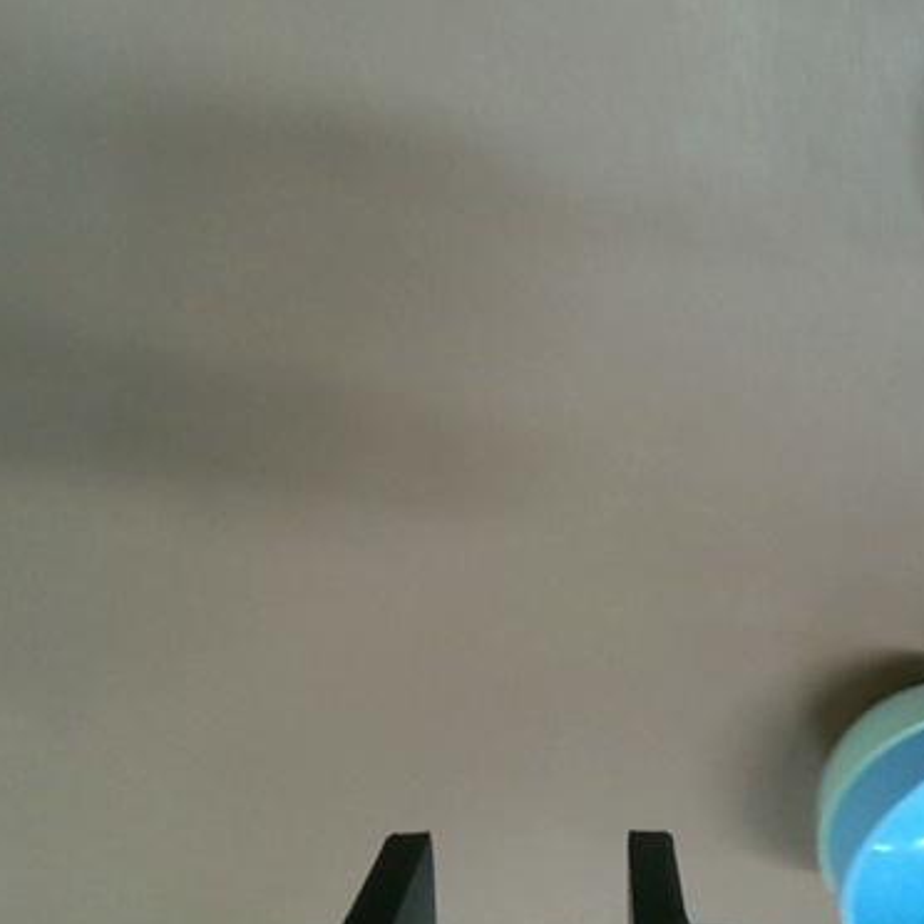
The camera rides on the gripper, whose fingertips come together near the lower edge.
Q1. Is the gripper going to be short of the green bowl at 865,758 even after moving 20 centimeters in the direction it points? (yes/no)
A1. Yes

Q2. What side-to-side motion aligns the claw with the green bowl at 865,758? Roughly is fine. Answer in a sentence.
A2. The left/right gap between the gripper fingers and the green bowl at 865,758 measures 5 inches to the right.

